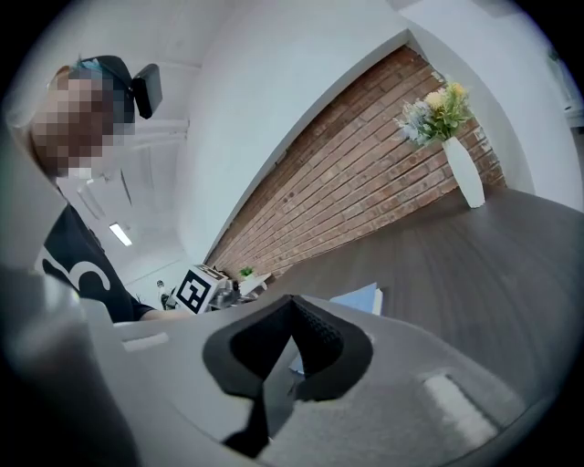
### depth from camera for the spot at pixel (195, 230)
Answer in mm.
around 2060mm

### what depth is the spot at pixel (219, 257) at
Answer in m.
around 2.174m

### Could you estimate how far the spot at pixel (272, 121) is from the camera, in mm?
around 630mm

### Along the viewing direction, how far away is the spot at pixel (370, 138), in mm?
around 515mm

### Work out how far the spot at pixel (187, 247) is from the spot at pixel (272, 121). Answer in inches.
around 148.3in

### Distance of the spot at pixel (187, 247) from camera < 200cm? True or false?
false

